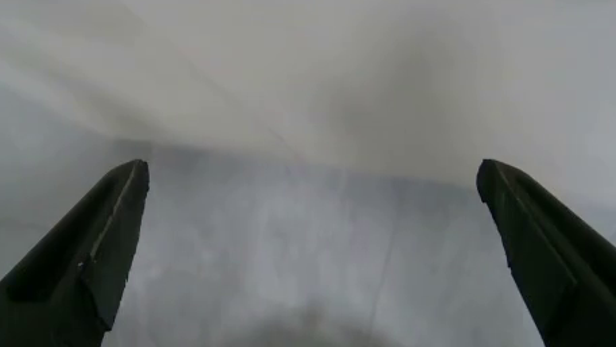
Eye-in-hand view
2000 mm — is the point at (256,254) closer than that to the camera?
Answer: Yes.
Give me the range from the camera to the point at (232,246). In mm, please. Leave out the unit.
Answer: 832
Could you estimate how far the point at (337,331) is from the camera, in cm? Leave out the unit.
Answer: 70.5
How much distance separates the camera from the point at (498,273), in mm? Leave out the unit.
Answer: 645
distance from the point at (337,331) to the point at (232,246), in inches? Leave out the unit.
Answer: 10.1
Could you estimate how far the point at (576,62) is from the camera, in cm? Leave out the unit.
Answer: 23.7
